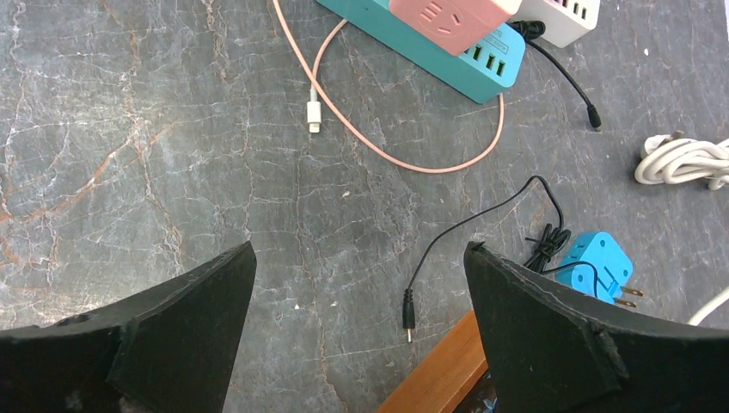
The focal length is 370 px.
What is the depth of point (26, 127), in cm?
19.4
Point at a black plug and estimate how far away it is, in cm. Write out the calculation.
Pixel: (408, 305)
Opposite edges: (408, 288), (408, 342)
Size in the image = 342 - 288 = 54 px
Physical size ≈ 3.7 cm
Depth = focal length * physical size / size in the image = 370 * 3.7 / 54 = 25.4 cm
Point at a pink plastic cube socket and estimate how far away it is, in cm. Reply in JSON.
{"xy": [454, 21], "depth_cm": 22.3}
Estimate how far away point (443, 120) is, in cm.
28.6
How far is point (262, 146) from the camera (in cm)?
23.6
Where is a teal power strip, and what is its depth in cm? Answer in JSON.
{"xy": [479, 72], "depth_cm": 26.4}
